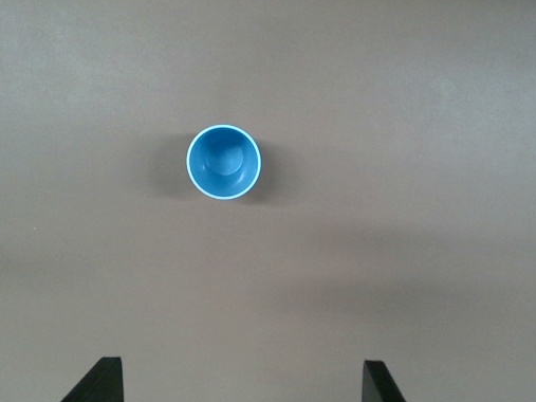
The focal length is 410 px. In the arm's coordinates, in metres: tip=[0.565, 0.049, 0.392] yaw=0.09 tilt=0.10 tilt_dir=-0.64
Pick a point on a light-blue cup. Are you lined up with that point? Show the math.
Light-blue cup: at (222, 157)
Going straight down, the gripper lands at: (240, 211)
Gap right in the picture ≈ -0.022 m
Gap up in the picture ≈ 0.072 m
Picture right, in the arm's axes = (cos(yaw), sin(yaw)) = (cos(0.09), sin(0.09)) = (0.996, 0.090)
Picture up, in the arm's axes = (-sin(yaw), cos(yaw)) = (-0.090, 0.996)
Move = gap right · picture right + gap up · picture up = -0.022 · (0.996, 0.090) + 0.072 · (-0.090, 0.996) = (-0.028, 0.070) m
Goal = tip + move = (0.565, 0.049) + (-0.028, 0.070) = (0.537, 0.119) m
Distance to move = √((-0.028)² + 0.070²) = 0.075 m
Lined up (within 0.02 m)? 0.075 ≥ 0.02, so no
